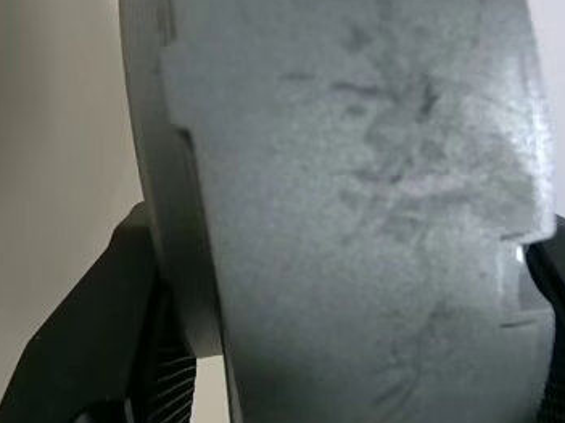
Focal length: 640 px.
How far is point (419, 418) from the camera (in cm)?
6.0
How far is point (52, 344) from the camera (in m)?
0.064
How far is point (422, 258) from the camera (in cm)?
5.7
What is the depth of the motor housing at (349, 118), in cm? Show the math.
Real size ≈ 3.2 cm
Edge pixels: (192, 145), (542, 86)
Size in pixels = √((542 - 192)² + (145 - 86)²) = 355 px
Depth = focal length × real size / size in pixels = 640 × 3.2 / 355 = 5.8 cm
